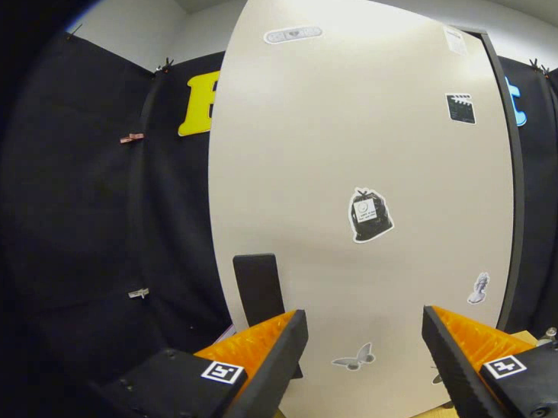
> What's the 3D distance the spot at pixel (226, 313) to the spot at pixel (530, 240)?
About 142.0 centimeters, straight-line.
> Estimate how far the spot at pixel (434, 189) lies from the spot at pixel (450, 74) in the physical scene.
About 20.0 centimeters apart.
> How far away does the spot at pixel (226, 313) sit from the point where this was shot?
Its depth is about 96.4 centimeters.
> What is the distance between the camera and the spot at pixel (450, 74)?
Estimated at 24.0 centimeters.
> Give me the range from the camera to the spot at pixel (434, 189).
The depth is 24.7 centimeters.
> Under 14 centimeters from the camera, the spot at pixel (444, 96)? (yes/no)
No
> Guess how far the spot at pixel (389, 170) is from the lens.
The spot at pixel (389, 170) sits about 24.9 centimeters away.
